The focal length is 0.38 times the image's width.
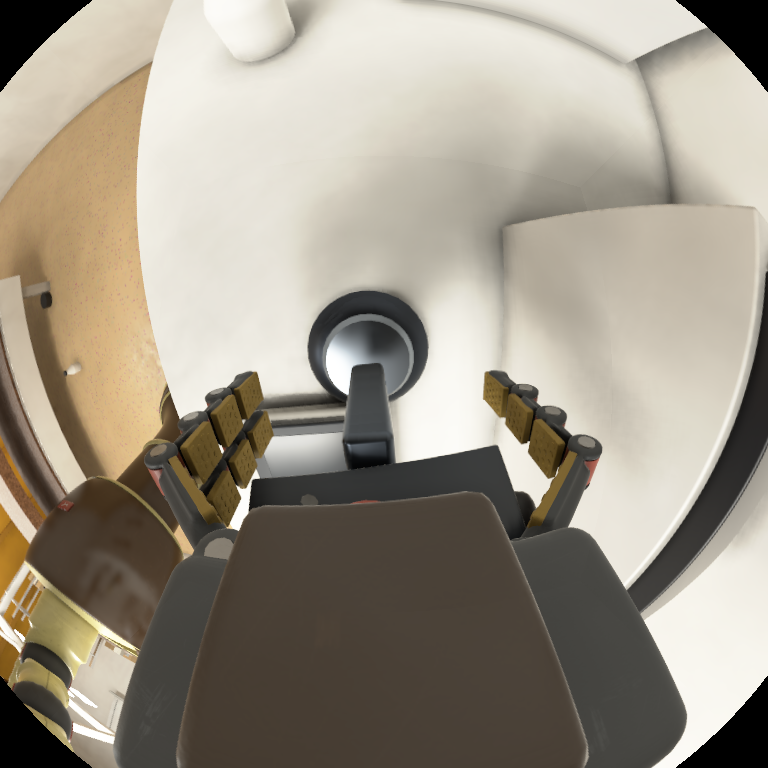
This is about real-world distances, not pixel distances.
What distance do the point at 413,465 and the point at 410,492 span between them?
12 millimetres

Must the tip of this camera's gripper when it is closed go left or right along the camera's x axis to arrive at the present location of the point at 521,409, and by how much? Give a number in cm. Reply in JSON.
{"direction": "right", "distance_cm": 6.9}

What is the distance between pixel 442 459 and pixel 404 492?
0.068ft

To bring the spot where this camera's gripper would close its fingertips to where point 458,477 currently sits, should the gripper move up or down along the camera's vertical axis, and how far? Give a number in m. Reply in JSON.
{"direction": "down", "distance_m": 0.031}

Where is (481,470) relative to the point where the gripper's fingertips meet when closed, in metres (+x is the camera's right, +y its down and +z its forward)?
(0.045, 0.028, -0.060)

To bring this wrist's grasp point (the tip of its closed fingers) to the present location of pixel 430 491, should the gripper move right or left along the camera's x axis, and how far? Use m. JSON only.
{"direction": "right", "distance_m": 0.024}

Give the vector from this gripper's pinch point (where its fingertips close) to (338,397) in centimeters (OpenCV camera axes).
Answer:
(-3.7, 0.6, 10.1)

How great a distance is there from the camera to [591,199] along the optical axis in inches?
8.14

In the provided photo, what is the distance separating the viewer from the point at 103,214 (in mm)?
764

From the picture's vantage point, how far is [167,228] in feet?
0.653

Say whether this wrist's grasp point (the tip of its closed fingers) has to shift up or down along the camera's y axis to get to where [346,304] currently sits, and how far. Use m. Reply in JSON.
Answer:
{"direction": "up", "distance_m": 0.072}

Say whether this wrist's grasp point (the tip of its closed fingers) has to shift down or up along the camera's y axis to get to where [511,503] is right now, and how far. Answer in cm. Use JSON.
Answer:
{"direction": "down", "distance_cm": 3.9}

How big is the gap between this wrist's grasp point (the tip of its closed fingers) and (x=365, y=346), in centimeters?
7.0

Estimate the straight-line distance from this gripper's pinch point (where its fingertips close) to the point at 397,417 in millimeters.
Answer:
127

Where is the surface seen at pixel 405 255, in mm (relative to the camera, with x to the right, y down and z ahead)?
(18, -110, 231)

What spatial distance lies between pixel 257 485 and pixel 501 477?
103 mm

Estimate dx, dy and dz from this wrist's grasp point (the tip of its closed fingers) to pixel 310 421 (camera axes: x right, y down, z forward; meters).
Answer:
(-0.063, 0.029, 0.096)

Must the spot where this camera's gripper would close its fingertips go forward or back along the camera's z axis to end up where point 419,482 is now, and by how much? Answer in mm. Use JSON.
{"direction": "back", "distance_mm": 60}

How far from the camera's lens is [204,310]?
23.6 centimetres

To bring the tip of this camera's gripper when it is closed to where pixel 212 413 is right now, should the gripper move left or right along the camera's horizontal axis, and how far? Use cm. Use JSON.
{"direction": "left", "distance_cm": 6.9}
